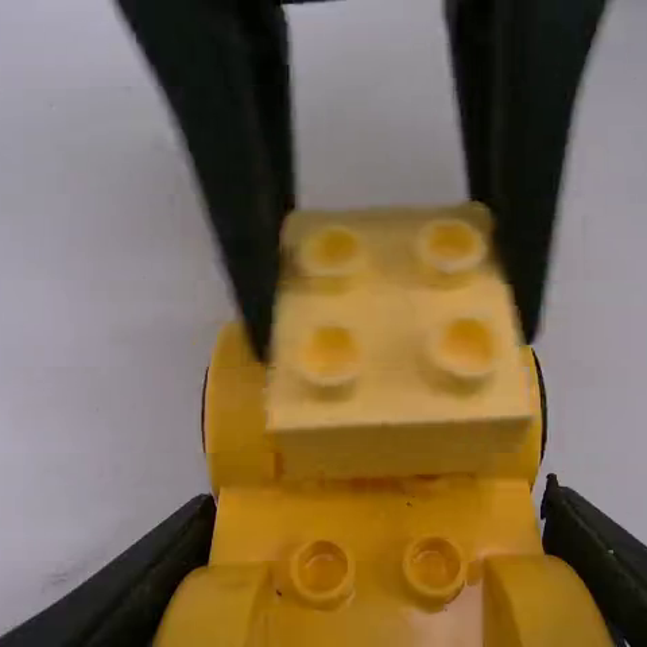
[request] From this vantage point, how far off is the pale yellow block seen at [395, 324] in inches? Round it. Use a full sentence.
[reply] In this image, the depth of the pale yellow block seen at [395, 324] is roughly 3 inches.
